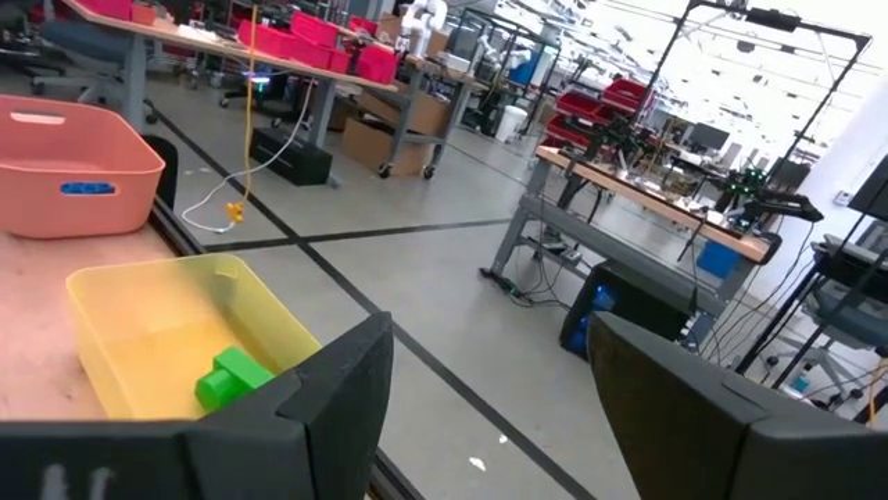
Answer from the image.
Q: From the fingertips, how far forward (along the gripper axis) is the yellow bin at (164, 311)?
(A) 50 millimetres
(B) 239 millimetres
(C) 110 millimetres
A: (B)
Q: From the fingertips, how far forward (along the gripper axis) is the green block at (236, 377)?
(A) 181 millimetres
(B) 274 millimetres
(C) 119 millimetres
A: (A)
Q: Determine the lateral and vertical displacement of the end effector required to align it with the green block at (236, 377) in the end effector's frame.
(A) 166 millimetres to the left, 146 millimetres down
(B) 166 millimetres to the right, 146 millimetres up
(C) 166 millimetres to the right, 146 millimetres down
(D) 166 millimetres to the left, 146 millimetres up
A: (A)
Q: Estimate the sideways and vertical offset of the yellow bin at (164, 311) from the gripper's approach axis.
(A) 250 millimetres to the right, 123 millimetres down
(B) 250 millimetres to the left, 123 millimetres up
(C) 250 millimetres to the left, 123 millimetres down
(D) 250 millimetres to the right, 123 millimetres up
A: (C)
